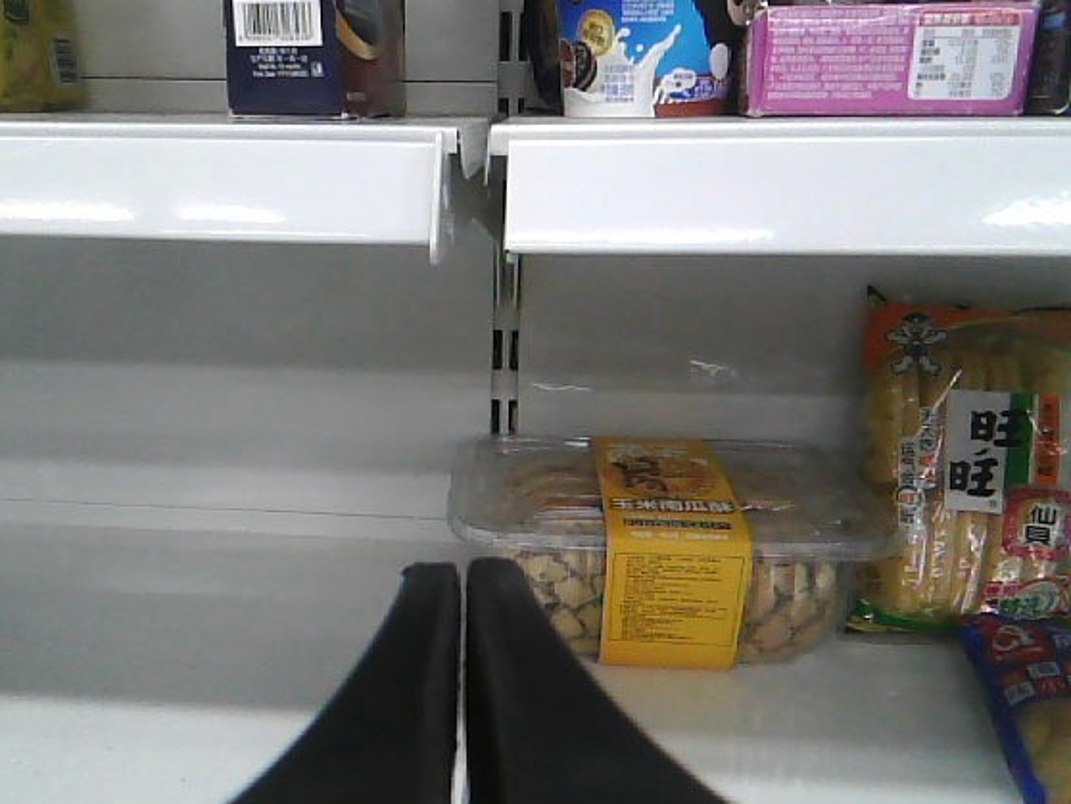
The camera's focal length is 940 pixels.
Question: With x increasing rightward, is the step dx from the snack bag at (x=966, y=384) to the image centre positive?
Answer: No.

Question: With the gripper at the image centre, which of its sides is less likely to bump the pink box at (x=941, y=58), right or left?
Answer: Left.

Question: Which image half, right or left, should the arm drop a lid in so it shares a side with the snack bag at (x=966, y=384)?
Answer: Right.

